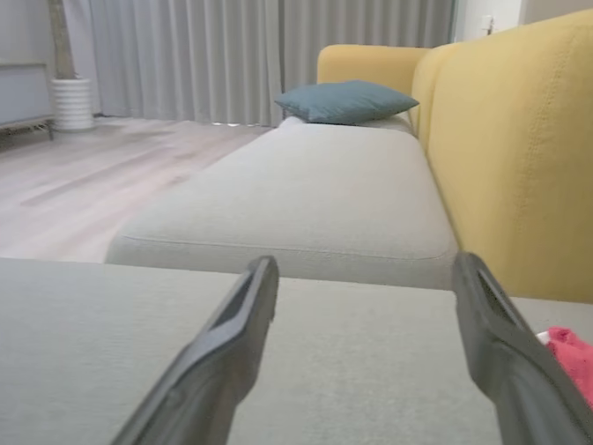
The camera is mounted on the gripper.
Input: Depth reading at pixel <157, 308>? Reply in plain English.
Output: Approximately 0.408 meters.
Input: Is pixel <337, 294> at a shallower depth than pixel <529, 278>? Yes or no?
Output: yes
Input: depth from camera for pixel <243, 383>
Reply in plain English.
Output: Its depth is about 0.086 meters.
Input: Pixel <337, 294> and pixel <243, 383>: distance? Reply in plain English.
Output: I'd say 0.348 meters.
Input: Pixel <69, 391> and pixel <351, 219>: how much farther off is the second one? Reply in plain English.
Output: 0.382 meters more distance.
